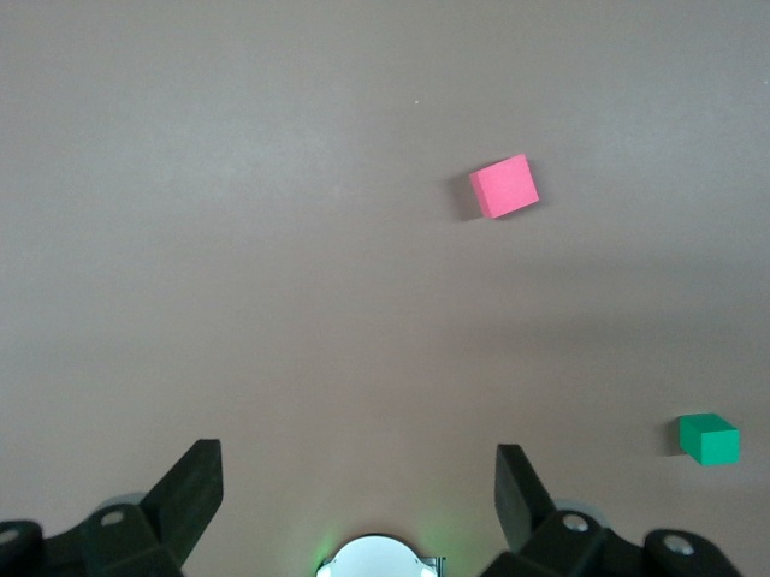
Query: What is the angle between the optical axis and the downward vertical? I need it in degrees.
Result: 11°
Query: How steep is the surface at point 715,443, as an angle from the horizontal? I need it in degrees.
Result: 2°
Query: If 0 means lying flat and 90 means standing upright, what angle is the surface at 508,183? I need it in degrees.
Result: 2°
